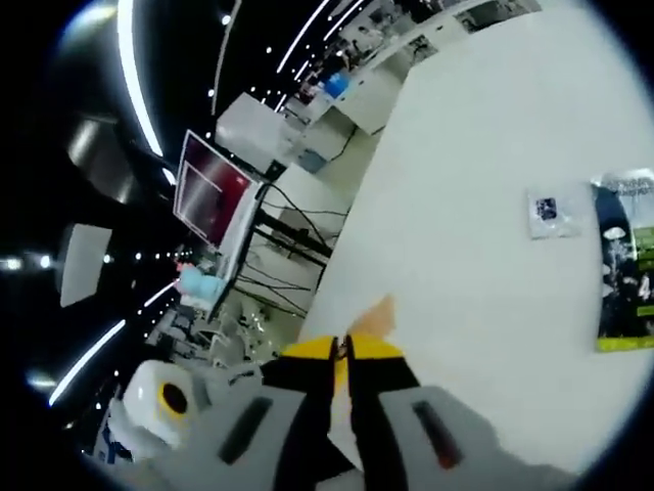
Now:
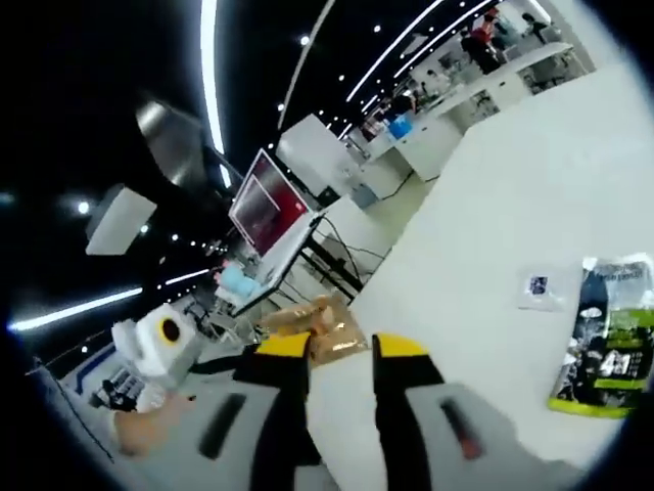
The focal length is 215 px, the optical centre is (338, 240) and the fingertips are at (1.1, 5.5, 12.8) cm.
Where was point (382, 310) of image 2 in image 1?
[362, 270]
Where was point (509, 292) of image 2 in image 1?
[513, 222]
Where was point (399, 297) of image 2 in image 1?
[376, 254]
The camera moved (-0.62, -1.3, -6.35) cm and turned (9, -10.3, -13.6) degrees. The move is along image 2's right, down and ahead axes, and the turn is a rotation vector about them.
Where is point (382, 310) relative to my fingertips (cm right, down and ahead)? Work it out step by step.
Match in image 1: (362, 270)
Lens distortion: too large to triangulate
Depth ≈ 37.2 cm
Right of the camera ≈ 8.0 cm
Down from the camera ≈ 12.8 cm
From the fingertips = (right, down, depth) - fingertips = (8.0, 12.8, 37.2) - (1.1, 5.5, 12.8) = (6.9, 7.3, 24.4) cm
Would closing now pinch that exact spot? no
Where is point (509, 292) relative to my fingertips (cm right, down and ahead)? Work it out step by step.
Match in image 1: (513, 222)
Lens distortion: noticeable, but triangulation still works here
Without the rotation = (513, 222) rotated by (-9, 10.3, 13.6) degrees = (588, 311)
Disparity in x = 588 - 509 = 79 px
Pixels from centre = 588 - 338 = 250 px
Depth = (focal length * move right - pixels from centre * move ahead) / disparity = (215 * (-0.62) - 250 * (-6.35)) / 79 = (-133.3 - (-1587.5)) / 79 = 1454.2 / 79 = 18.4 cm
Right of the camera ≈ 19.7 cm
Down from the camera ≈ 6.0 cm
From the fingertips = (right, down, depth) - fingertips = (19.7, 6.0, 18.4) - (1.1, 5.5, 12.8) = (18.6, 0.5, 5.6) cm
Would closing now pinch that exact spot? no
